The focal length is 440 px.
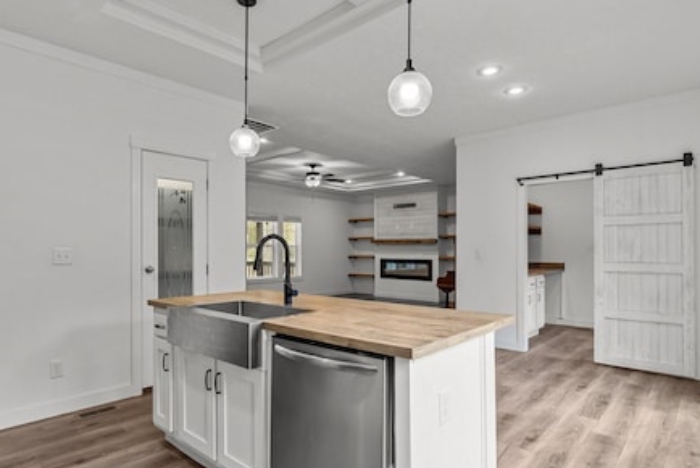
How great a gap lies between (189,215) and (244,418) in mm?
2376

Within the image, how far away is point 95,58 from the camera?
10.9 ft

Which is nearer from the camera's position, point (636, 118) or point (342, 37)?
point (342, 37)

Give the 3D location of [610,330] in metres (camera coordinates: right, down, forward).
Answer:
(2.61, 0.98, 4.47)

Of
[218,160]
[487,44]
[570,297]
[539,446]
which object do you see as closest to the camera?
[539,446]

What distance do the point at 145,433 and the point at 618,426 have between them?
10.3 feet

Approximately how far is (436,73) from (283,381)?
2857 mm

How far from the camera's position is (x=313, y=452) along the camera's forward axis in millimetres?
1608

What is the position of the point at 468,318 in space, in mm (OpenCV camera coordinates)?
(510, 372, 1908)

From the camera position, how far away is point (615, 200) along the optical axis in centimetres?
446

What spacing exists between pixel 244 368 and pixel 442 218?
821 centimetres

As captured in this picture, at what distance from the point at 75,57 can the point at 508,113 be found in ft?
13.0

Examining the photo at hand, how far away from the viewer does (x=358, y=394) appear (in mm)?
1476

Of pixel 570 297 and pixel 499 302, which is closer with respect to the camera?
pixel 499 302

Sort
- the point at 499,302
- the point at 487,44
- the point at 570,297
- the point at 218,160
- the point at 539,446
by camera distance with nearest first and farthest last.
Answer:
the point at 539,446, the point at 487,44, the point at 218,160, the point at 499,302, the point at 570,297

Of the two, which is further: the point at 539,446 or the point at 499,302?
the point at 499,302

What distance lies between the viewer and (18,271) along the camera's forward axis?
2885 millimetres

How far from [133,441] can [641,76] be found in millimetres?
4682

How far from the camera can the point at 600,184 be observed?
455cm

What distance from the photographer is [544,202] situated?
7307 mm

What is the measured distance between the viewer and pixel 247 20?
2971 mm

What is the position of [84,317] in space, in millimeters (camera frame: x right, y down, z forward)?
(-1994, 627, 3174)

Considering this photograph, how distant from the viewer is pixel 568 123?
478cm
